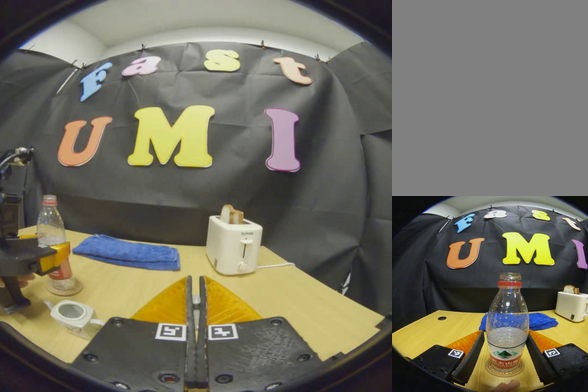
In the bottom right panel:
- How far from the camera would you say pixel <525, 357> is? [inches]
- approximately 5.7 in
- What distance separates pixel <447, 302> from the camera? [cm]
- approximately 57.9 cm
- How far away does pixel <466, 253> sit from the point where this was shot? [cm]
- approximately 51.8 cm
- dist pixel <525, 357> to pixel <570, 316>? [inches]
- approximately 13.0 in
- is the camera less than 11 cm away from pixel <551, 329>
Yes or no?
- no
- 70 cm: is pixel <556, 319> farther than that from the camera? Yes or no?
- no
